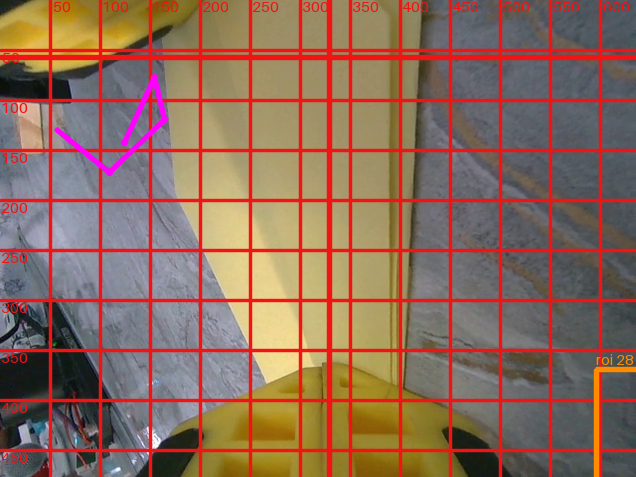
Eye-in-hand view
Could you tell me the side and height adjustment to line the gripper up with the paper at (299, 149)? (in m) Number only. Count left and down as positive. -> [0.01, -0.05]
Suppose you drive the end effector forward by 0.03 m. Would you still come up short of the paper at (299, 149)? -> no
